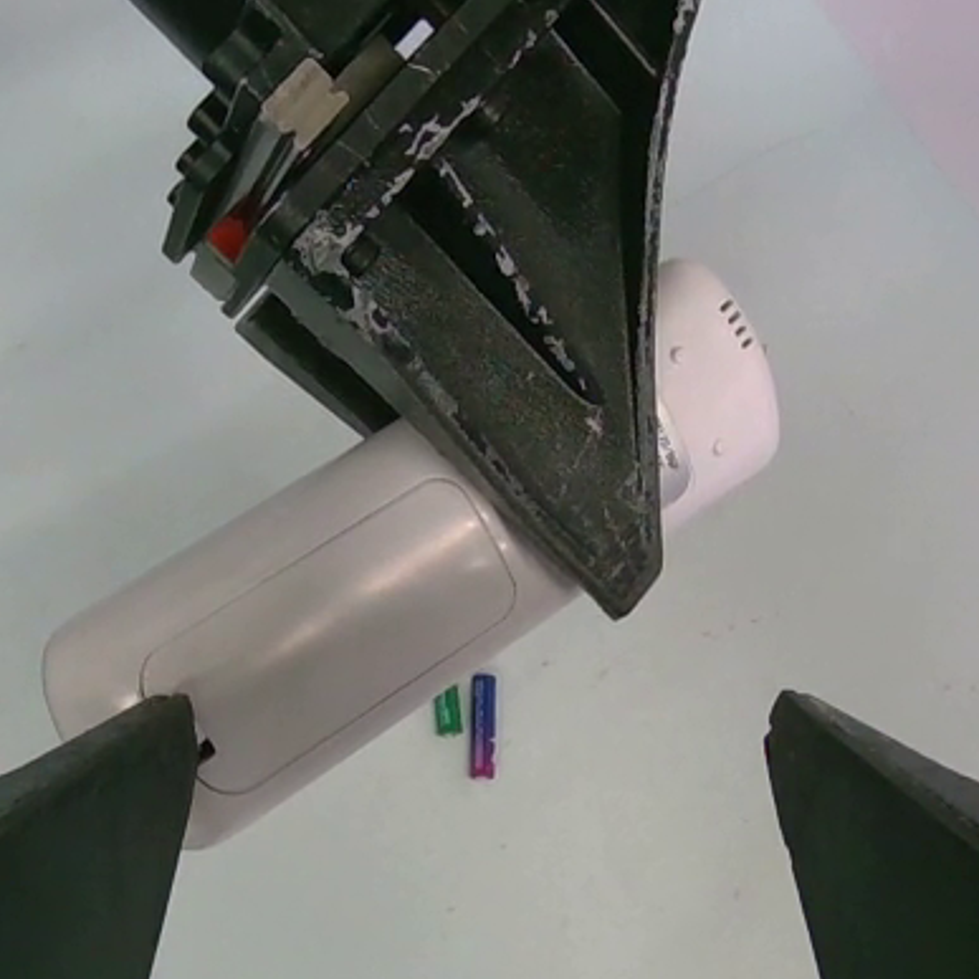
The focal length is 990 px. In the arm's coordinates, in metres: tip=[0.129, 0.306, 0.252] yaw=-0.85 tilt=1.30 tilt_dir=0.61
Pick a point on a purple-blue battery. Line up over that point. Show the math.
Purple-blue battery: pixel (479, 755)
Spot straight below the gripper: (238, 883)
Error right in the image ≈ 0.090 m
Error up in the image ≈ 0.053 m
Image right, in the arm's axes = (cos(yaw), sin(yaw)) = (cos(-0.85), sin(-0.85)) = (0.660, -0.751)
Image up, in the arm's axes = (-sin(yaw), cos(yaw)) = (0.751, 0.660)
Move = error right · image right + error up · image up = 0.090 · (0.660, -0.751) + 0.053 · (0.751, 0.660) = (0.099, -0.033) m
New position = tip + move = (0.129, 0.306) + (0.099, -0.033) = (0.228, 0.273) m
Distance to move = √(0.099² + (-0.033)²) = 0.104 m
Lined up before the move (within 0.02 m)? 0.104 ≥ 0.02, so no
